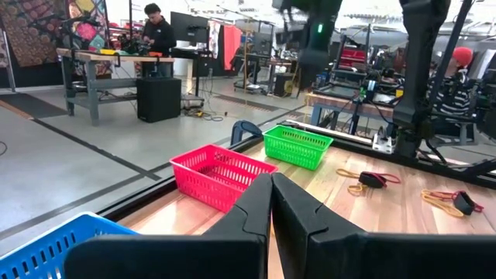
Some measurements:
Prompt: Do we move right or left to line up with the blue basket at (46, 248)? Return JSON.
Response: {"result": "left"}

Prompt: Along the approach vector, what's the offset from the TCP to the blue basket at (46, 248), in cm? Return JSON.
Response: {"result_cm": 9}

